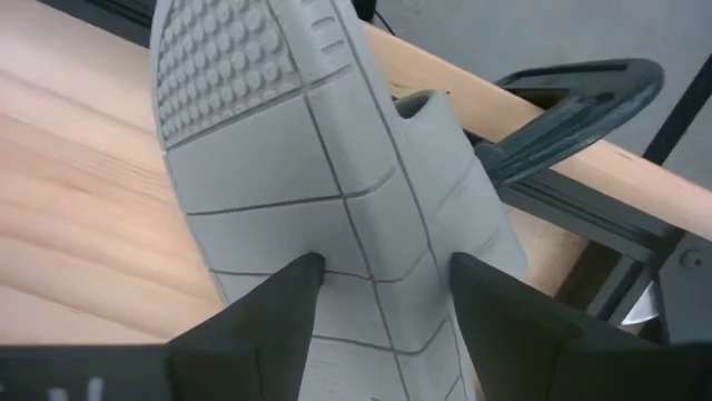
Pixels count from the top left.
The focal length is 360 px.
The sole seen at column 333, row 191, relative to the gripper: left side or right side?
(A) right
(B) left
(B)
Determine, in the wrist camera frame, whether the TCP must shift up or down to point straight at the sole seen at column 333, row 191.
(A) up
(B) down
(A)
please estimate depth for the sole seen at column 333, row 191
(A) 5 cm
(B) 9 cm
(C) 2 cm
(B)
